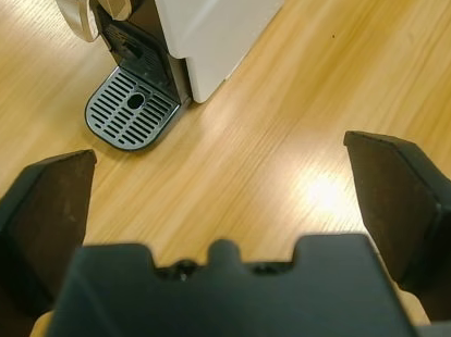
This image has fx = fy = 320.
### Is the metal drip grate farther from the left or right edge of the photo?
right

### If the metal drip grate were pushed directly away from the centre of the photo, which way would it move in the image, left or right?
left

